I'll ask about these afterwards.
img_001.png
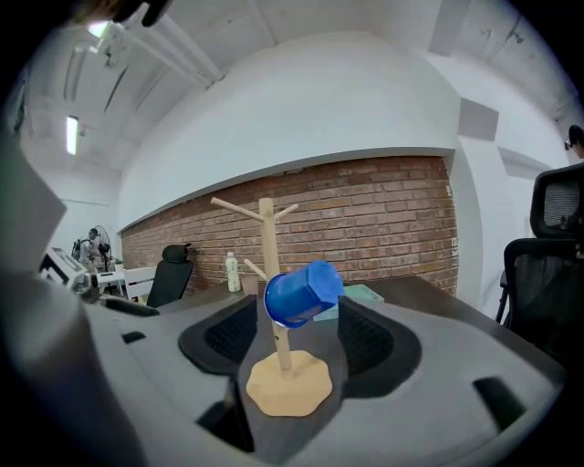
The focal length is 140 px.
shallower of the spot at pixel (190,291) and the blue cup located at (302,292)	blue cup located at (302,292)
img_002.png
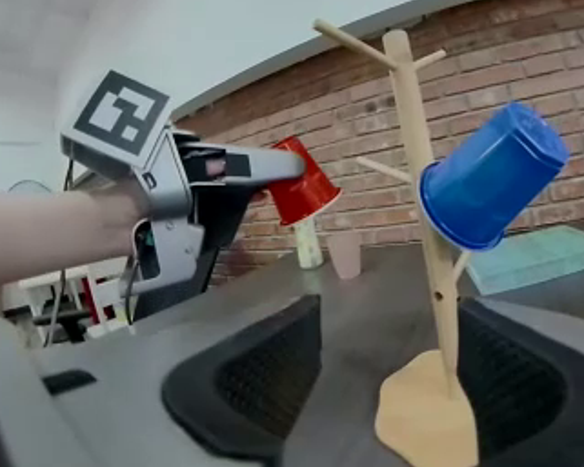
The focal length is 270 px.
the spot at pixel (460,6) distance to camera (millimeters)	501
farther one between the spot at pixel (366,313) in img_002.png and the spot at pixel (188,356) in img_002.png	spot at pixel (366,313) in img_002.png
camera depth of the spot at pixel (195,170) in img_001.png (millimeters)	907
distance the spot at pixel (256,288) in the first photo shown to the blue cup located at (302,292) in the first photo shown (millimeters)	559
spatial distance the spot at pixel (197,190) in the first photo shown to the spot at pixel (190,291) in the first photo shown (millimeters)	940
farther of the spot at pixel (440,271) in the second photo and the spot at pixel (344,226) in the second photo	spot at pixel (344,226) in the second photo
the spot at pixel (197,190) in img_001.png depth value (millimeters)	901
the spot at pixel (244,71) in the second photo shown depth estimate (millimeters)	904
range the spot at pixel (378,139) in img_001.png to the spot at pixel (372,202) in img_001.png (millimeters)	327
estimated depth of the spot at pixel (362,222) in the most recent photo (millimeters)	878
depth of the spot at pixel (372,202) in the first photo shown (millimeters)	684
